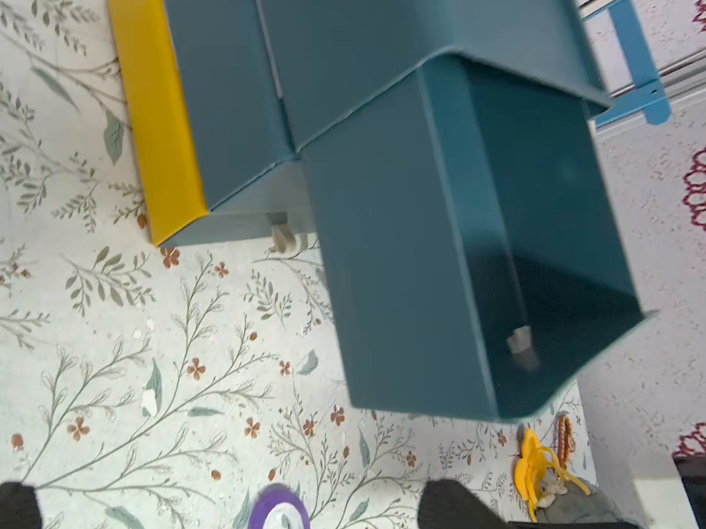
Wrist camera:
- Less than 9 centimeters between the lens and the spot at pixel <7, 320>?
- no
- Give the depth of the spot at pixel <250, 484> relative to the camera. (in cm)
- 30.0 centimeters
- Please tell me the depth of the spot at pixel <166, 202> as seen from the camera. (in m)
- 0.257 meters
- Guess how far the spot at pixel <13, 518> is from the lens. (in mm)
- 69 millimeters
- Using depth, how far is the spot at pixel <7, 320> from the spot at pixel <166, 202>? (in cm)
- 11.4 centimeters
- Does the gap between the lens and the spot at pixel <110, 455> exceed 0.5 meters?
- no
